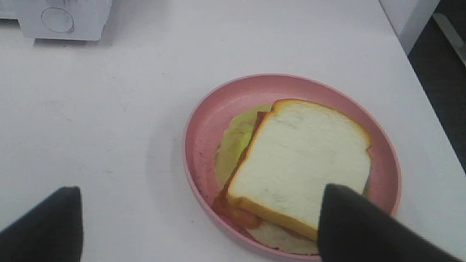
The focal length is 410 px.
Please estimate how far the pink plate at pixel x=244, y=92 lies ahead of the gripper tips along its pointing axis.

33.4 centimeters

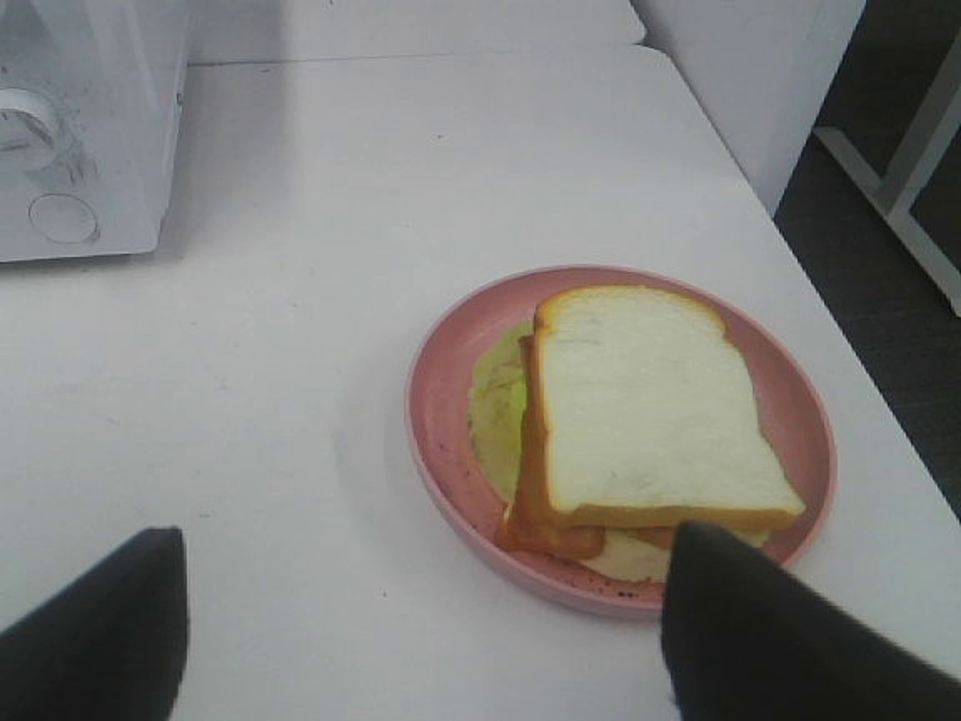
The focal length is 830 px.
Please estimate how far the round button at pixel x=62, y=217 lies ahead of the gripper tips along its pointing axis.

37.8 centimeters

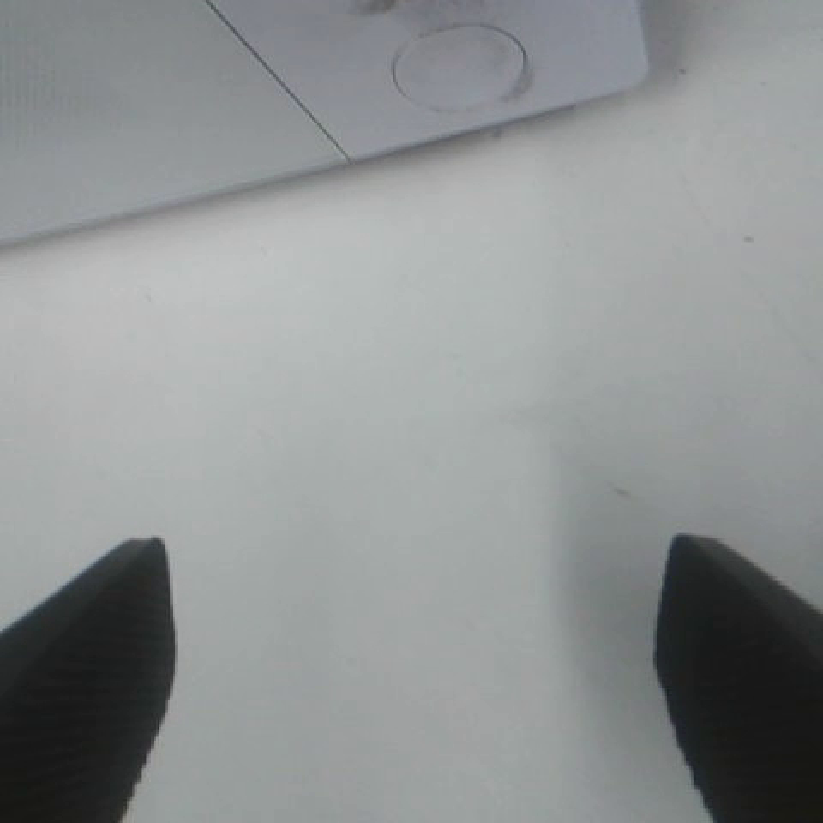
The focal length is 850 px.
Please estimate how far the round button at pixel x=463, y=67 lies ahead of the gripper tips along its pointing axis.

14.1 centimeters

